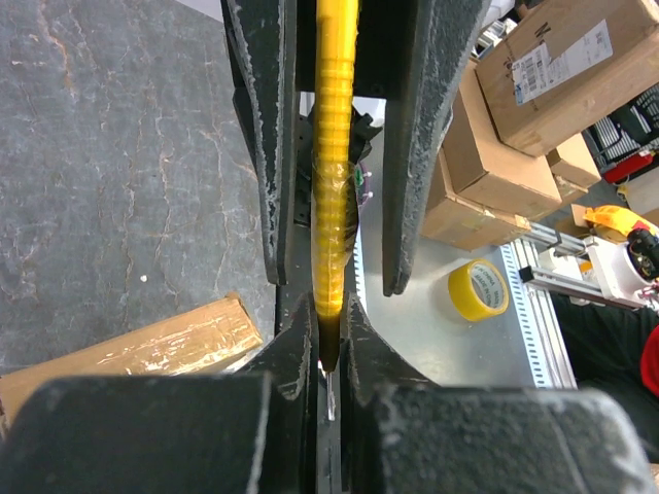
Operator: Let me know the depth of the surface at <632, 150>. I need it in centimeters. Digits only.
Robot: 313.8
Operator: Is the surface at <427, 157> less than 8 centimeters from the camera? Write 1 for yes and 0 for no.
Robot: 0
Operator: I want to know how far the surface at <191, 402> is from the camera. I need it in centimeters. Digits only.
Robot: 3.3
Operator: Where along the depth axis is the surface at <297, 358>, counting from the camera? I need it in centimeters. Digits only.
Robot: 8.6
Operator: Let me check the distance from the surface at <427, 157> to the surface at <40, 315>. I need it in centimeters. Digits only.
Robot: 40.0
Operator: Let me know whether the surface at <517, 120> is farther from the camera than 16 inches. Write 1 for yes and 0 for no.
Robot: 1
